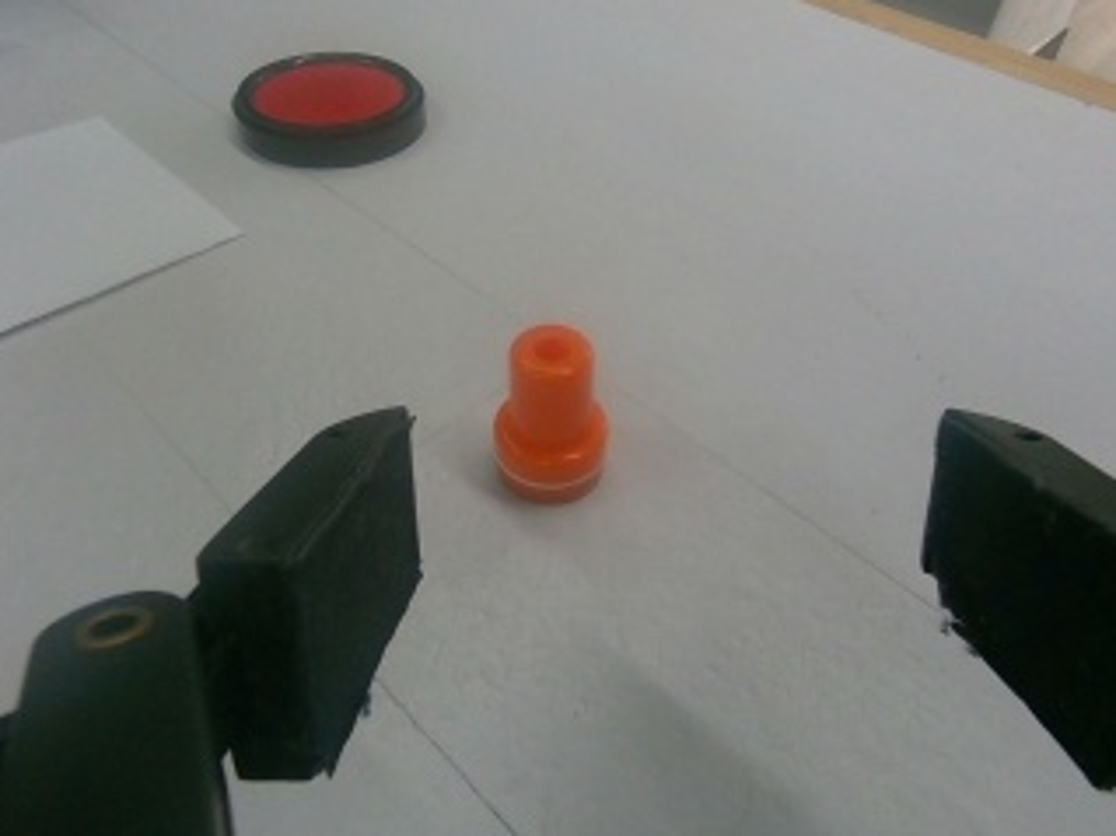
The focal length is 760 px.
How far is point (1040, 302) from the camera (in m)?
0.244
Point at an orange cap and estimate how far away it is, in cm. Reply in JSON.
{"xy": [551, 428], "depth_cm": 16.5}
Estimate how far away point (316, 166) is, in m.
0.270
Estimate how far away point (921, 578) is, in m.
0.171
